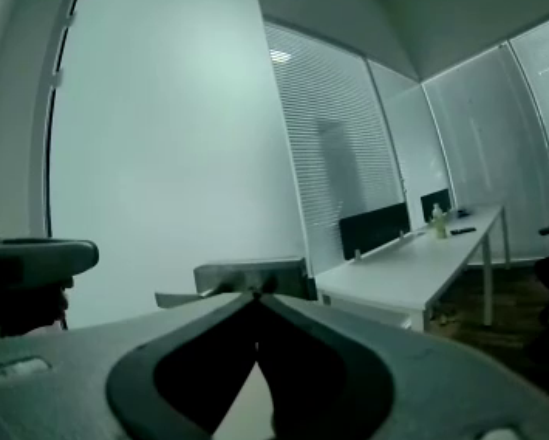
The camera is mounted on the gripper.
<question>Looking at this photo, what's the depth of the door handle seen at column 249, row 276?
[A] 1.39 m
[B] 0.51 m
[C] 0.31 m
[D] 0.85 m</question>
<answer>[C]</answer>
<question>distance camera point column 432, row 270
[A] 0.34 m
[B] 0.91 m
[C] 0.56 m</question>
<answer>[B]</answer>
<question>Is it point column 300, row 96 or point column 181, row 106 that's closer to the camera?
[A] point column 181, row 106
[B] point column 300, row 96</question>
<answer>[A]</answer>
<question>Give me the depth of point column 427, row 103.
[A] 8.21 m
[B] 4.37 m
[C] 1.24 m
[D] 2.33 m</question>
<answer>[D]</answer>
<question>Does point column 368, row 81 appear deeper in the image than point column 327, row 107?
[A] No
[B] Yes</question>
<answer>[B]</answer>
